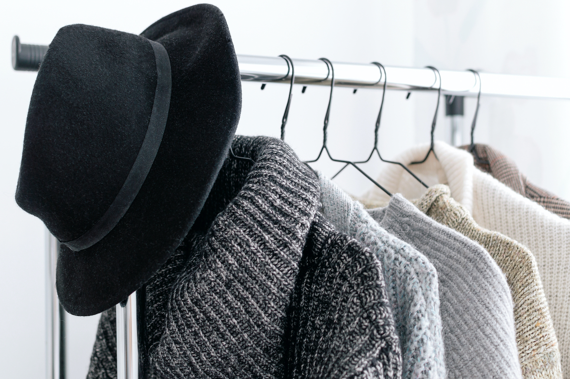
Question: Kindly provide the distance between the black rubber cap on bar at <26, 55> and the hat brim at <170, 166>.
Answer: 8.1 inches.

Question: For the black rubber cap on bar at <26, 55>, is its width over 2 inches?
Answer: No.

Question: Length of the black grosgrain hat band at <140, 159>?
Answer: 7.2 inches.

Question: Depth reading at the hat brim at <170, 166>?
Answer: 20.5 inches.

Question: What's the end-to-end length of the hat crown at <84, 125>?
Answer: 7.0 inches.

Question: i need the depth for the black wire hanger at <327, 125>
Answer: 28.7 inches.

Question: Which of these two is further from the camera: the black fedora hat at <128, 147>, the black rubber cap on bar at <26, 55>?
Answer: The black rubber cap on bar.

